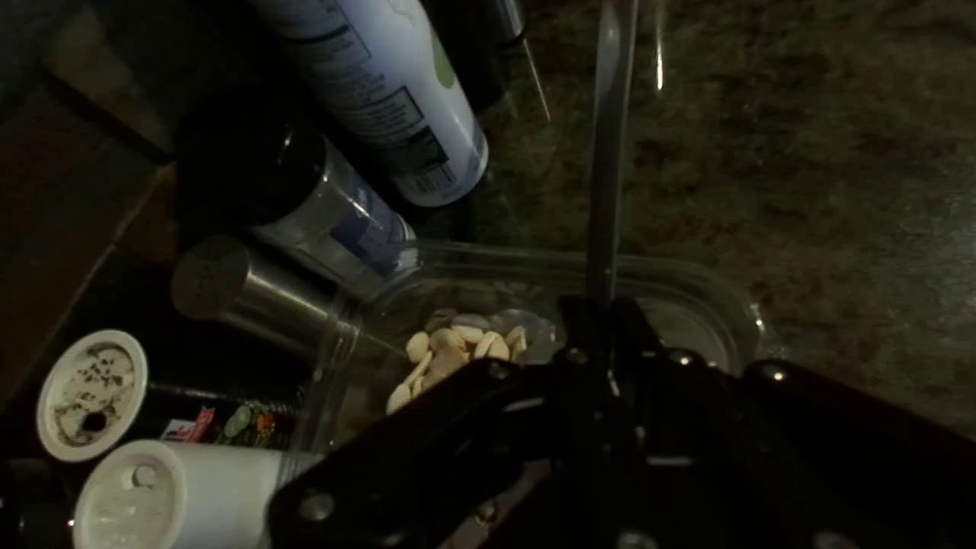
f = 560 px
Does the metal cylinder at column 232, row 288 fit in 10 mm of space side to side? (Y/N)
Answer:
N.
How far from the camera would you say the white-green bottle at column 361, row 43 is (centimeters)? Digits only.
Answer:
18.1
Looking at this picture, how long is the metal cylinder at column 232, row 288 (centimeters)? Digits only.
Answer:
5.9
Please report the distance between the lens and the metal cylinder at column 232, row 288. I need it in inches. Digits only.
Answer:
7.5
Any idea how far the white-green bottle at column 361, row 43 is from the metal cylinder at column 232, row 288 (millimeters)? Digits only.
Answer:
92
